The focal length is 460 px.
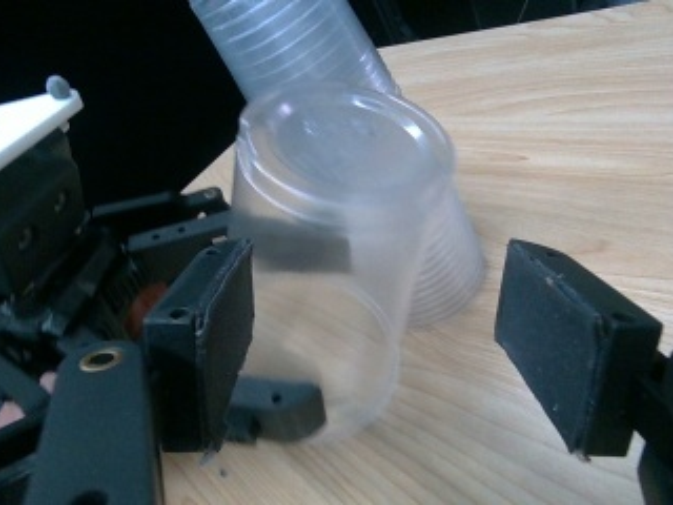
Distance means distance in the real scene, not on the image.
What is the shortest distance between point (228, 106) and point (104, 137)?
13.49 inches

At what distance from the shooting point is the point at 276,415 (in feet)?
0.410

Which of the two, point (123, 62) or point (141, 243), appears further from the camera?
point (123, 62)

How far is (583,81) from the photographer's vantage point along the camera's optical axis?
1.074 ft

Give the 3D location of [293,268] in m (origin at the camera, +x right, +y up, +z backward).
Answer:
(-0.013, -0.005, -0.137)

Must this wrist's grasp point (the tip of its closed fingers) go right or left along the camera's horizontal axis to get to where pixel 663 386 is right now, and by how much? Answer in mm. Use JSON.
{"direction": "right", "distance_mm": 40}

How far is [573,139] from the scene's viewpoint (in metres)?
0.290

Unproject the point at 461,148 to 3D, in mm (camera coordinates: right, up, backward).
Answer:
(93, 78, -342)

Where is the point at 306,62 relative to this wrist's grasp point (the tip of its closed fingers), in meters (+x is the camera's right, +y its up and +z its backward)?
(-0.019, 0.075, -0.051)

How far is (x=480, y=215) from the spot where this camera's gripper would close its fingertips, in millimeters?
190

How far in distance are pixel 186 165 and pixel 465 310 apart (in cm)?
113.0

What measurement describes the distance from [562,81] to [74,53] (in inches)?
40.53

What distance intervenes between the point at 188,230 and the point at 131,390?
130 millimetres

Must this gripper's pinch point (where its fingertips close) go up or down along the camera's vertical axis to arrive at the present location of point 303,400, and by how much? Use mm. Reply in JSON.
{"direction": "down", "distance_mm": 34}

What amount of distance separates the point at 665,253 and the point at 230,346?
0.685 ft

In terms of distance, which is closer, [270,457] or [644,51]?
[270,457]

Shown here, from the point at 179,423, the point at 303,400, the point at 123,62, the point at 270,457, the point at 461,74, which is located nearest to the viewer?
the point at 179,423

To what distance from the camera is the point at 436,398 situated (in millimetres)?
212

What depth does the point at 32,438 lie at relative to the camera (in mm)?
67

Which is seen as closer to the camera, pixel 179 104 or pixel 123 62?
pixel 123 62

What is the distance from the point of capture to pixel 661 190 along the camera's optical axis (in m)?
0.231

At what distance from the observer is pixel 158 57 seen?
1.109 meters

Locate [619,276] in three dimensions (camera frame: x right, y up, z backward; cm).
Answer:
(12.9, -1.1, -21.0)

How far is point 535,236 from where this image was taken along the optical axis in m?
0.250

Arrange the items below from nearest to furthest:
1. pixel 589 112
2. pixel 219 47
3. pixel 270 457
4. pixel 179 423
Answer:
pixel 179 423 < pixel 219 47 < pixel 270 457 < pixel 589 112

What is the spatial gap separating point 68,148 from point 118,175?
41.87 inches

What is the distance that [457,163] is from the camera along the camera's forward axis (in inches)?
13.09
